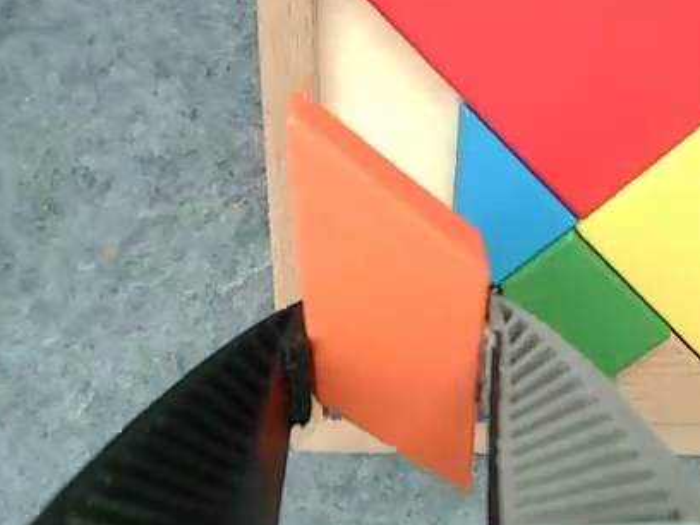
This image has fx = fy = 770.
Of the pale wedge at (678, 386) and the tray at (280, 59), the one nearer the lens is the tray.
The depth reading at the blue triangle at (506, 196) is 15 centimeters.
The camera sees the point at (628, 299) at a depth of 16 centimeters.
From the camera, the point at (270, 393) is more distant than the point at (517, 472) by 2 centimeters.
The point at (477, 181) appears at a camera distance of 15 centimeters.
